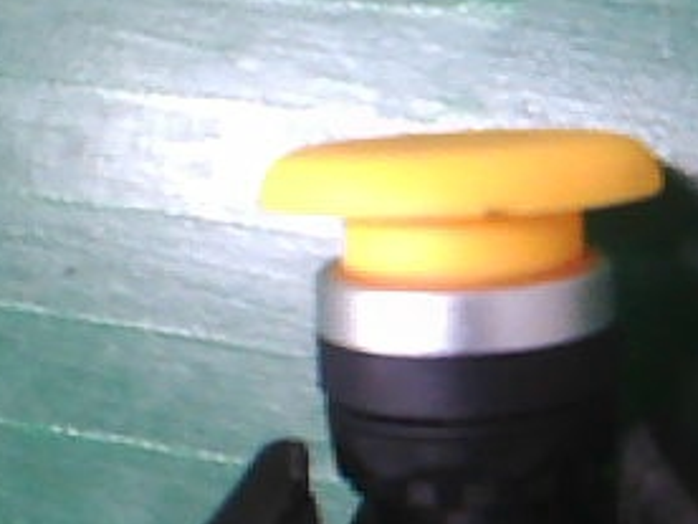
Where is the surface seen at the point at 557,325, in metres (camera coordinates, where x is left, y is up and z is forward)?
(-0.017, -0.005, 0.103)

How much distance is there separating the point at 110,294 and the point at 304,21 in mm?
43

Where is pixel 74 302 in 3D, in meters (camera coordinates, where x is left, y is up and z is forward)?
(0.035, -0.005, 0.165)

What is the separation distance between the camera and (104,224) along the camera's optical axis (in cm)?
16.3

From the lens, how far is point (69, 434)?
0.165 m

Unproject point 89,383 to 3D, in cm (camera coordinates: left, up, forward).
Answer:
(3.3, -1.5, 16.4)

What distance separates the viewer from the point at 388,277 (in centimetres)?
10.6

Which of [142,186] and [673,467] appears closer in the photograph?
[673,467]

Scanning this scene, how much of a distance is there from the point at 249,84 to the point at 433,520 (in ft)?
0.235

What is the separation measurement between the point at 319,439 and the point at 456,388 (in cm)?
5.5

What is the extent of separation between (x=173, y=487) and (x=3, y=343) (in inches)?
1.17

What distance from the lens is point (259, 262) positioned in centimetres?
15.7

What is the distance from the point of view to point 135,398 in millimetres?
162

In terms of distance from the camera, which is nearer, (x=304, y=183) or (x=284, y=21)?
(x=304, y=183)

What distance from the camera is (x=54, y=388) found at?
0.165m

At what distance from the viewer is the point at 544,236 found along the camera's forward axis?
0.347 ft

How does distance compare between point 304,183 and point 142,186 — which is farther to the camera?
point 142,186

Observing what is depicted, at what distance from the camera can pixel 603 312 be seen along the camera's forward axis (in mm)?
107

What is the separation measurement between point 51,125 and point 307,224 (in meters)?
0.037

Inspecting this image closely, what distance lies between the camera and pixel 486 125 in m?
0.147
